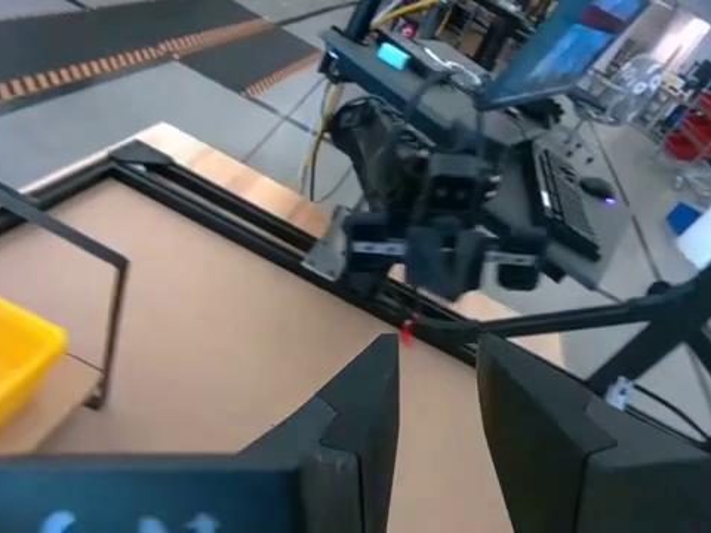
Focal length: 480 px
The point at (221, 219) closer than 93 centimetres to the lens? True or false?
True.
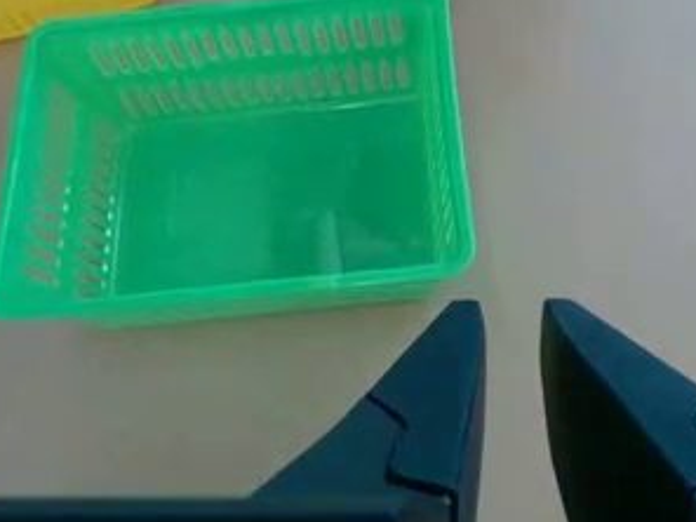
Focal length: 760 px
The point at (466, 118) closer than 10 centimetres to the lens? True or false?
False.
